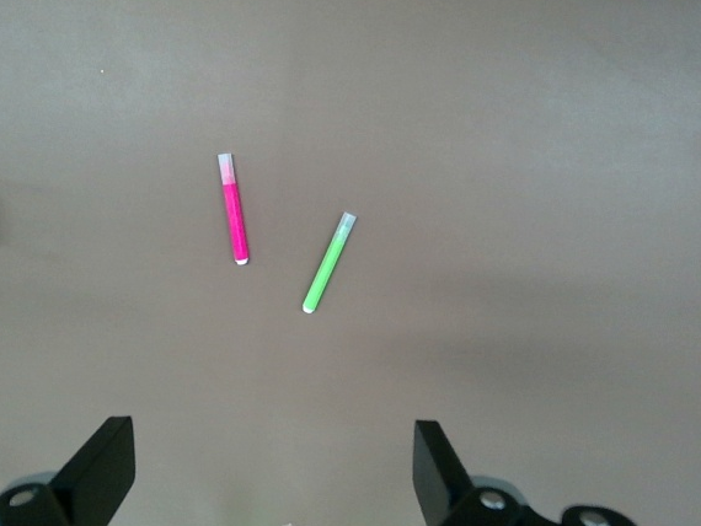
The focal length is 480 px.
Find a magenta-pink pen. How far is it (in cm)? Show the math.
Pixel: (226, 159)
Endpoints: (225, 154), (242, 265)
Apparent span = √((242 − 225)² + (265 − 154)²) = 112 px
Physical span ≈ 13.2 cm
Distance = focal length × physical span / apparent span = 480 × 13.2 / 112 = 56.6 cm
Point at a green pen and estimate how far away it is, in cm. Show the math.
Pixel: (338, 241)
Endpoints: (306, 312), (351, 214)
Apparent span = √((351 − 306)² + (312 − 214)²) = 108 px
Physical span ≈ 13.4 cm
Distance = focal length × physical span / apparent span = 480 × 13.4 / 108 = 59.6 cm
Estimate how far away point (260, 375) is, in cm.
62.0
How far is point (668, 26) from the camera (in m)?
0.518
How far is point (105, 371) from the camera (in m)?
0.625
